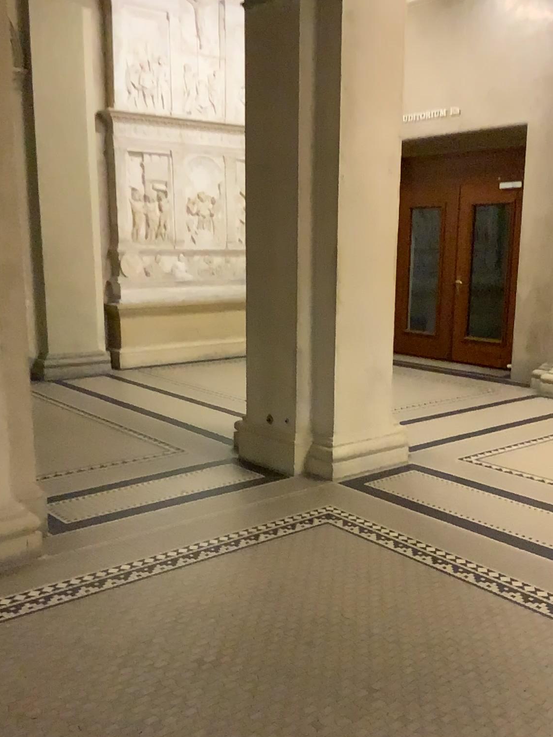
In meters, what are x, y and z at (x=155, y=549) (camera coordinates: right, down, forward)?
(-0.59, 0.89, 3.79)

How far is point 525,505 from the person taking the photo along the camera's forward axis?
4419mm

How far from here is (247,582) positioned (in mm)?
3459

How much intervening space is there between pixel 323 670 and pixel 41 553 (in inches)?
65.1

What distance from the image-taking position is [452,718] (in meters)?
2.45

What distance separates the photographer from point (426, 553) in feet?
12.4

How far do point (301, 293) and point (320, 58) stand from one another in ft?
4.58

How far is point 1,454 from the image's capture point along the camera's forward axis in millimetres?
3713

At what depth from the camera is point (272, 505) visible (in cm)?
442

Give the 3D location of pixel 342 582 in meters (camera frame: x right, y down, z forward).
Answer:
(0.30, 0.96, 3.47)

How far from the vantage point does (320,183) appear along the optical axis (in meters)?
4.84

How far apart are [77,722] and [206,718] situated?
1.32ft

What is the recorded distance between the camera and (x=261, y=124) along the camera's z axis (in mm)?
4926

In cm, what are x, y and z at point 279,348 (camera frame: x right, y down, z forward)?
(2, -13, 498)

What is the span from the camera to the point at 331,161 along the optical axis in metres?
4.82

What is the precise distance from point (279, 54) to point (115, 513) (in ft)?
9.39
